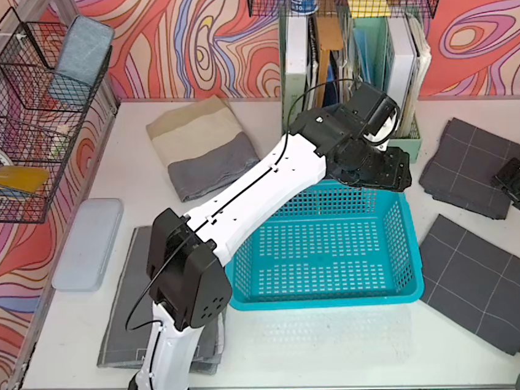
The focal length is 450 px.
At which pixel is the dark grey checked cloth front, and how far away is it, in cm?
(492, 293), 88.4 cm
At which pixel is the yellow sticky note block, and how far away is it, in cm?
(361, 3), 93.1 cm
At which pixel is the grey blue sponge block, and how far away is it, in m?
(86, 45), 0.822 m
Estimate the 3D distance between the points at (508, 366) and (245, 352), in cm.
48.0
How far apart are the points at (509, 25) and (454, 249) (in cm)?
56.8
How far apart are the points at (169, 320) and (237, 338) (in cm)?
34.3
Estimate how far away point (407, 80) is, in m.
0.996
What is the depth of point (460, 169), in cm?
106.1
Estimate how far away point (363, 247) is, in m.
0.954
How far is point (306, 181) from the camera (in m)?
0.569
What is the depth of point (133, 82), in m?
1.220
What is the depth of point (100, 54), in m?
0.836
